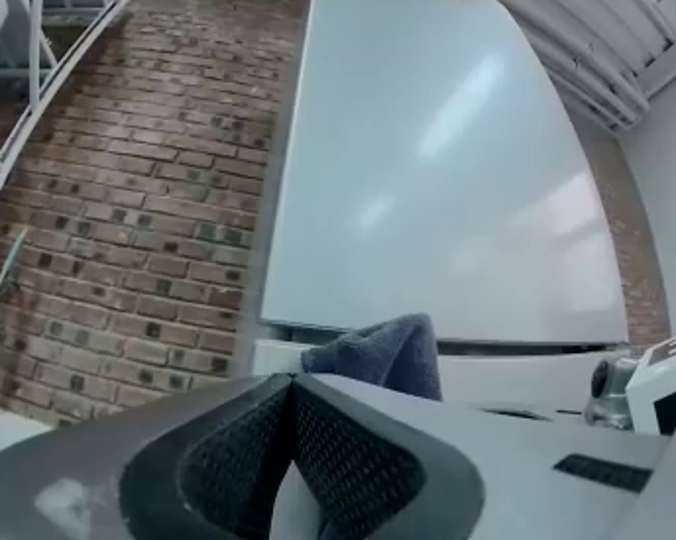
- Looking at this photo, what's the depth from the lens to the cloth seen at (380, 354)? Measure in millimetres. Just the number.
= 148
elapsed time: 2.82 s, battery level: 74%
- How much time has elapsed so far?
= The elapsed time is 2.82 s.
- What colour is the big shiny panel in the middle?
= White
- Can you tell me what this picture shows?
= A gripper's dark textured fingers point towards a bunched grey-purple cloth in front of a large glossy white panel, with a brick wall to the left and white pipes or beams overhead.
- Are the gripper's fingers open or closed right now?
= Closed at the tips
